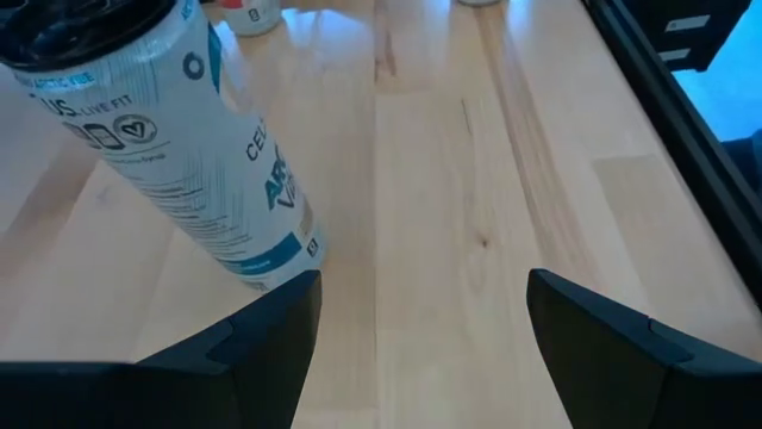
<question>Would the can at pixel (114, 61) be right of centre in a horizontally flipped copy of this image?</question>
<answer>Yes</answer>
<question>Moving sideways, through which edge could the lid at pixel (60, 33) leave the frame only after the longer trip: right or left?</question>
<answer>Right</answer>
